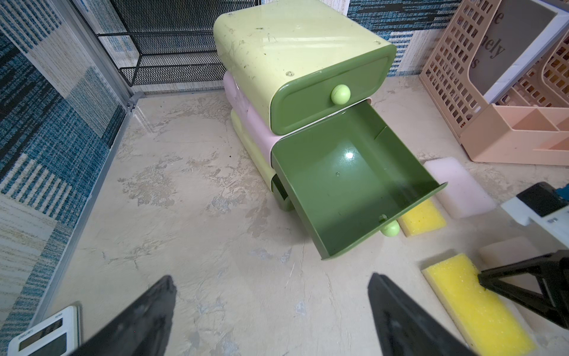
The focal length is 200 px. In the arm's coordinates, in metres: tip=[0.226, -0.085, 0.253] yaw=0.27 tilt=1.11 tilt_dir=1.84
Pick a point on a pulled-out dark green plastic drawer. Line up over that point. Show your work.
Pulled-out dark green plastic drawer: pixel (347, 184)
Going straight down, the gripper lands at: (274, 316)
Error right in the picture ≈ 0.115 m
Error up in the picture ≈ 0.158 m
Picture right, in the arm's axes = (cos(yaw), sin(yaw)) = (cos(0.27), sin(0.27)) = (0.964, 0.267)
Picture up, in the arm's axes = (-sin(yaw), cos(yaw)) = (-0.267, 0.964)
Move = error right · picture right + error up · picture up = 0.115 · (0.964, 0.267) + 0.158 · (-0.267, 0.964) = (0.069, 0.183) m
Target = tip + move = (0.226, -0.085) + (0.069, 0.183) = (0.295, 0.098) m
Length of the move = √(0.069² + 0.183²) = 0.196 m
Lined up before the move (within 0.02 m)? 0.196 ≥ 0.02, so no
